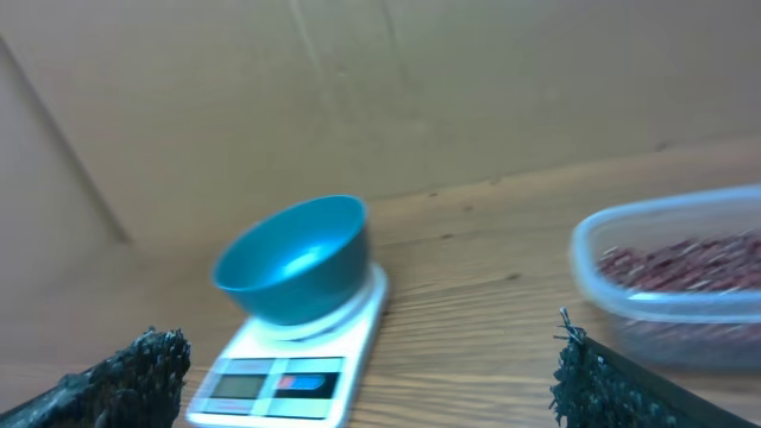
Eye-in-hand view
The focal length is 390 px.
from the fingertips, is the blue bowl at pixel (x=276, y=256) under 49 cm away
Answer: yep
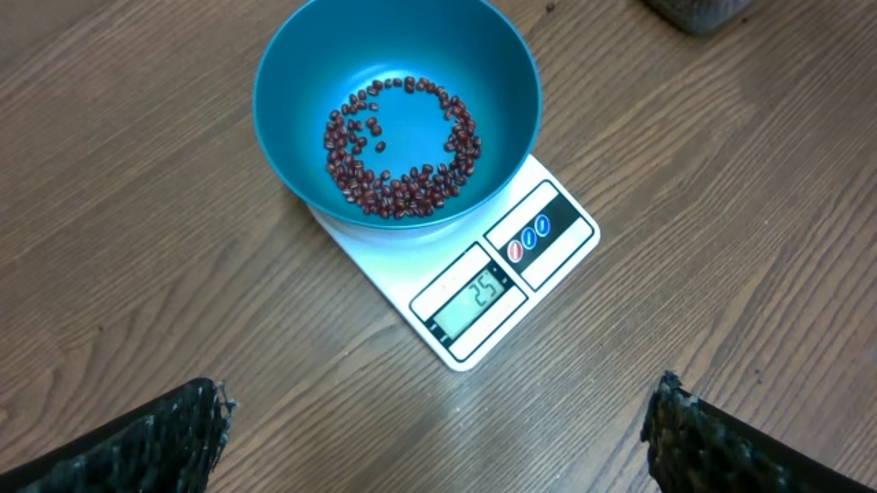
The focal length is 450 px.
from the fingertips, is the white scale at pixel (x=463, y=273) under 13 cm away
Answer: nope
